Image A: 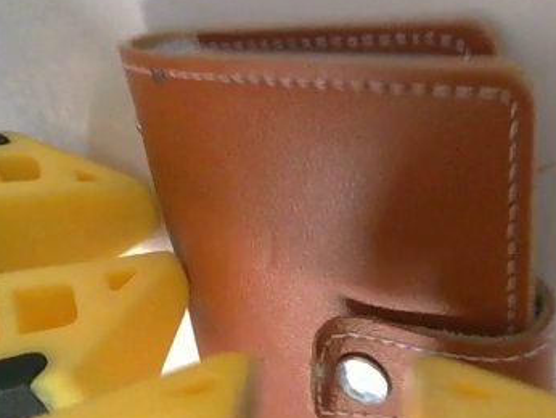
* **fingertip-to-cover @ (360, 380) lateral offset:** right by 0.5 cm
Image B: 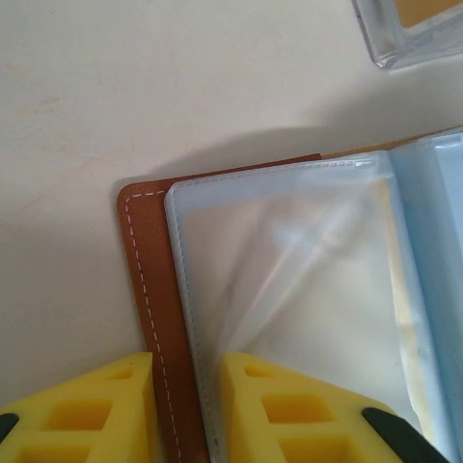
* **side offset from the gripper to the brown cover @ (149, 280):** left by 1.0 cm
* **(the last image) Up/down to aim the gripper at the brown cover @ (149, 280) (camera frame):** up
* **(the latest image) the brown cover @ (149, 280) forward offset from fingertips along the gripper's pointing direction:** 1.0 cm
